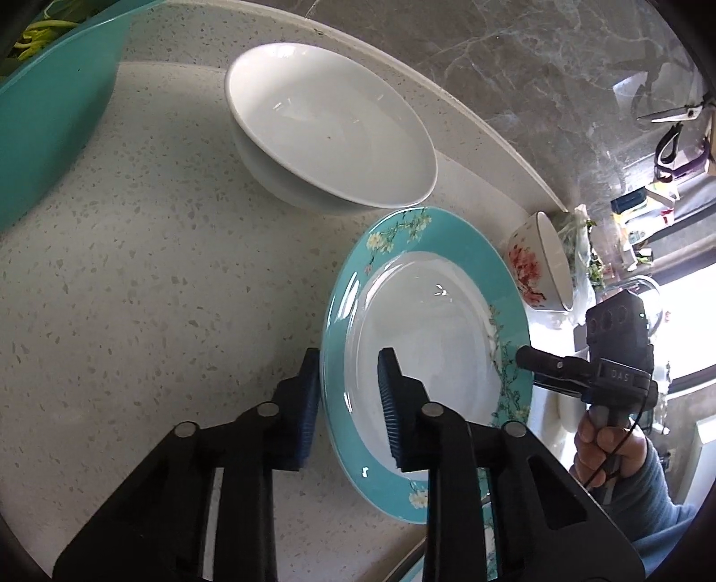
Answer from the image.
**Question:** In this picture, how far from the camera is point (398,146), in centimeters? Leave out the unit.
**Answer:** 16.2

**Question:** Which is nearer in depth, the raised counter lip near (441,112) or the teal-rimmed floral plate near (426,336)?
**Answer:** teal-rimmed floral plate

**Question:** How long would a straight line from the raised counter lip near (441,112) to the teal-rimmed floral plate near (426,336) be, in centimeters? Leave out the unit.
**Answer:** 22.2

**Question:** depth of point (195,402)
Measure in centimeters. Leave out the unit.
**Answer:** 10.1

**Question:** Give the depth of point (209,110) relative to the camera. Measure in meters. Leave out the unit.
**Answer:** 0.140

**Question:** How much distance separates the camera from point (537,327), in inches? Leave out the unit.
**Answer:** 13.3

